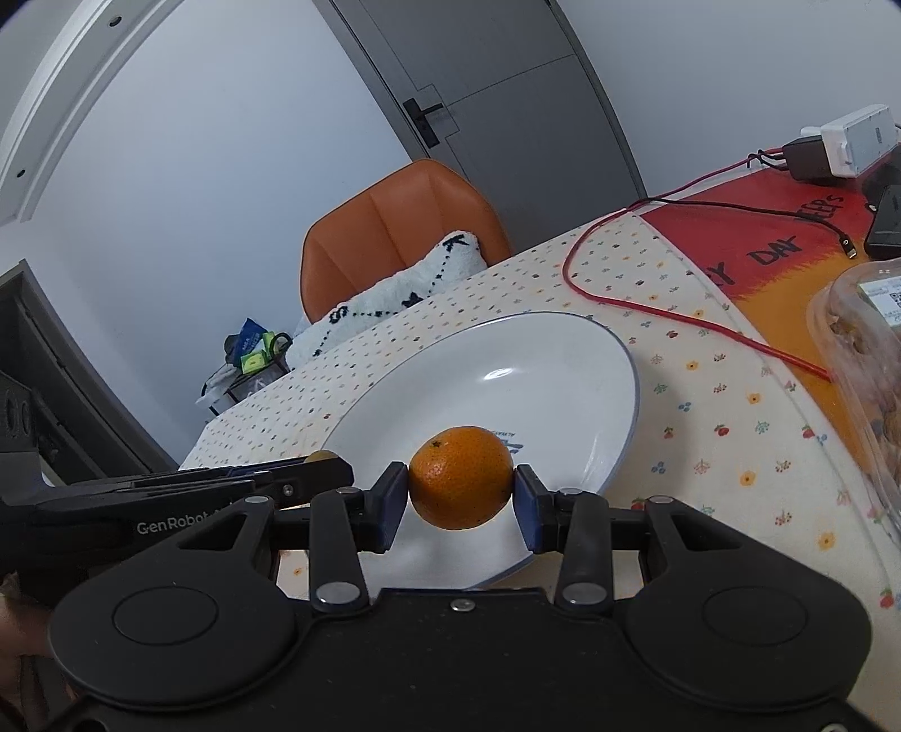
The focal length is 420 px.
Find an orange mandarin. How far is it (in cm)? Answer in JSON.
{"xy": [460, 477], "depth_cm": 13.0}
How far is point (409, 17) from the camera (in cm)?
127.6
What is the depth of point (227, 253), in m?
1.844
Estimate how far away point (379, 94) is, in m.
1.469
